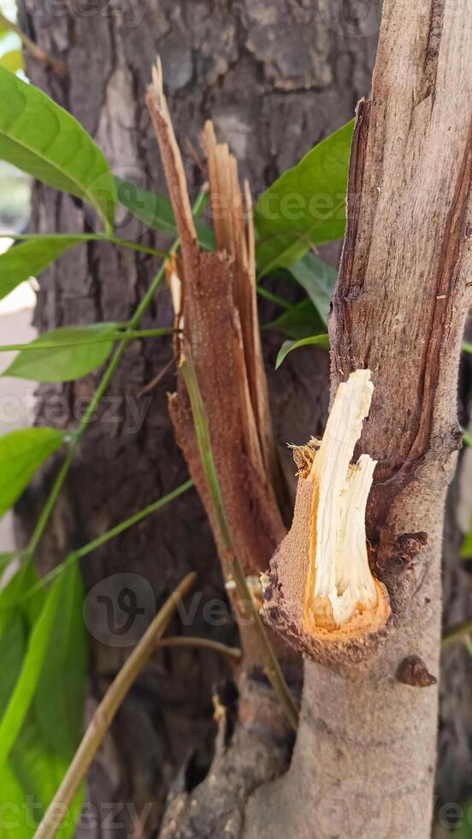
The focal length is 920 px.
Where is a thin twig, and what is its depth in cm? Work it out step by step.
Position in the image: (201, 644)
Opposite edges: (158, 640), (241, 652)
Span in pixels = sqrt((241 - 158)^2 + (652 - 640)^2) = 84 px
Physical span ≈ 3.6 cm
Distance from the camera = focal length * physical span / span in pixels = 920 * 3.6 / 84 = 39.4 cm
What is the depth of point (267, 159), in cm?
40.6
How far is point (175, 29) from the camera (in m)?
0.401
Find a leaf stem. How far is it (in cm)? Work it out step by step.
Position in the image: (228, 540)
Opposite edges: (185, 353), (295, 728)
Span in pixels = sqrt((295 - 185)^2 + (728 - 353)^2) = 391 px
Physical span ≈ 13.9 cm
Distance from the camera = focal length * physical span / span in pixels = 920 * 13.9 / 391 = 32.7 cm
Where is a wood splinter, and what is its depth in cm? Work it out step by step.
Position in the image: (331, 544)
Opposite edges: (321, 660), (356, 370)
Span in pixels = sqrt((356 - 321)^2 + (660 - 370)^2) = 292 px
Physical span ≈ 8.1 cm
Distance from the camera = focal length * physical span / span in pixels = 920 * 8.1 / 292 = 25.5 cm
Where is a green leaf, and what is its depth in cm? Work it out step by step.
Position in the image: (65, 671)
Opposite edges: (58, 753), (73, 562)
Span in pixels = sqrt((73 - 58)^2 + (753 - 562)^2) = 192 px
Physical span ≈ 8.6 cm
Distance from the camera = focal length * physical span / span in pixels = 920 * 8.6 / 192 = 41.2 cm
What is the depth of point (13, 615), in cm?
41.3
